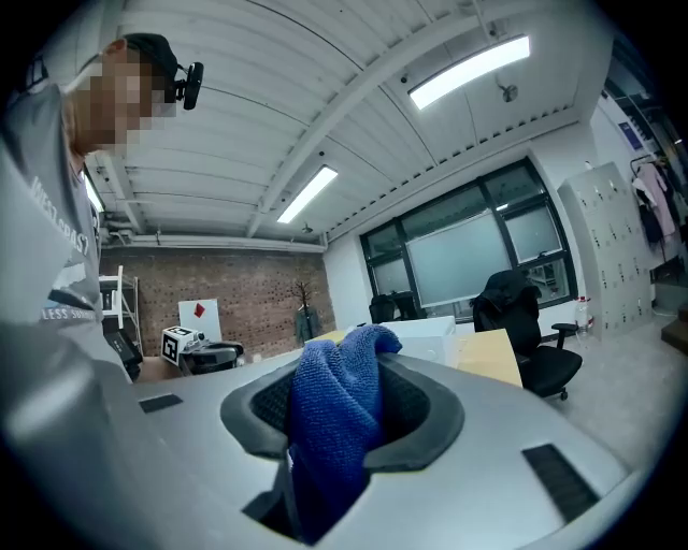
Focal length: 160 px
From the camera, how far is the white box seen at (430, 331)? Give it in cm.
59.5 centimetres
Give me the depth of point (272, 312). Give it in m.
3.136 metres
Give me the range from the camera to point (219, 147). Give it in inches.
47.8 inches
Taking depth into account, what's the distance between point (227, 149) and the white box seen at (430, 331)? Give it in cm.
232.4 centimetres
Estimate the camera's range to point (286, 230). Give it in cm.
350.2 centimetres
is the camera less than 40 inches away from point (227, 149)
no
